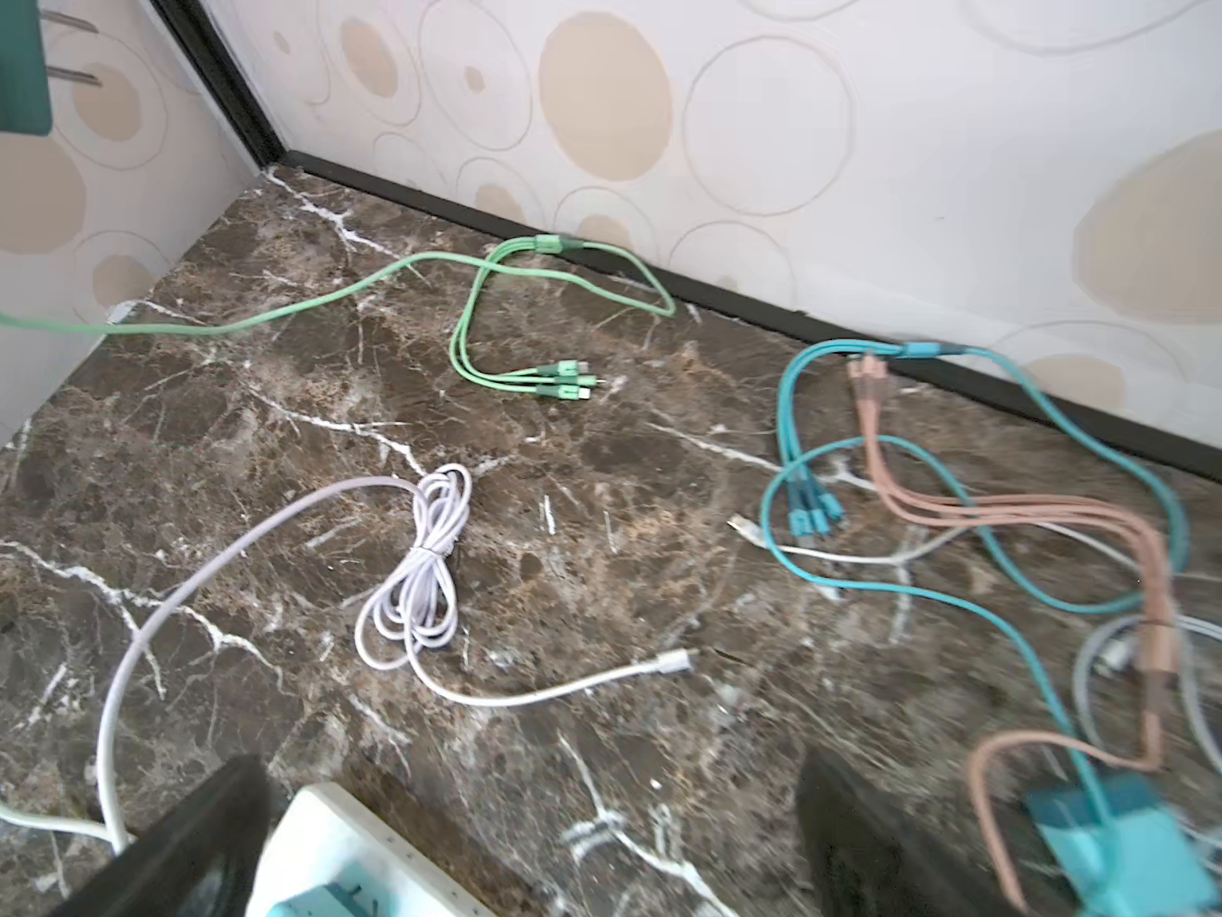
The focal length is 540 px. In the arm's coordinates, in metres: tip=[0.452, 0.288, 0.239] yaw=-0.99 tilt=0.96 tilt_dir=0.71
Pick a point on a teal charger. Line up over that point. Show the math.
Teal charger: pixel (1163, 886)
Spot straight below the gripper: (604, 775)
Error right in the image ≈ 0.224 m
Error up in the image ≈ -0.039 m
Image right, in the arm's axes = (cos(yaw), sin(yaw)) = (cos(-0.99), sin(-0.99)) = (0.549, -0.836)
Image up, in the arm's axes = (-sin(yaw), cos(yaw)) = (0.836, 0.549)
Move = error right × image right + error up × image up = 0.224 × (0.549, -0.836) + (-0.039) × (0.836, 0.549) = (0.090, -0.209) m
New position = tip + move = (0.452, 0.288) + (0.090, -0.209) = (0.542, 0.079) m
Distance to move = √(0.090² + (-0.209)²) = 0.228 m
Lined up before the move (within 0.02 m)? 0.228 ≥ 0.02, so no
